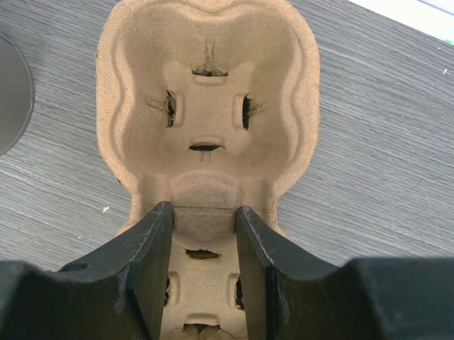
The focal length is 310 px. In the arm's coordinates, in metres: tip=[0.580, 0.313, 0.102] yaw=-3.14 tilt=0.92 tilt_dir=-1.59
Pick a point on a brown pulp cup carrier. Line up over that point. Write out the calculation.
Brown pulp cup carrier: pixel (208, 64)
Going straight down, the gripper lands at: (203, 211)
Offset right in the picture ≈ 0.003 m
Offset up in the picture ≈ 0.085 m
Picture right, in the arm's axes = (cos(yaw), sin(yaw)) = (cos(-3.14), sin(-3.14)) = (-1.000, -0.002)
Picture up, in the arm's axes = (-sin(yaw), cos(yaw)) = (0.002, -1.000)
Move = offset right × picture right + offset up × picture up = 0.003 × (-1.000, -0.002) + 0.085 × (0.002, -1.000) = (-0.003, -0.085) m
Target = tip + move = (0.580, 0.313) + (-0.003, -0.085) = (0.577, 0.228) m
Distance to move = √((-0.003)² + (-0.085)²) = 0.085 m
Lined up already (within 0.02 m)? 0.085 ≥ 0.02, so no
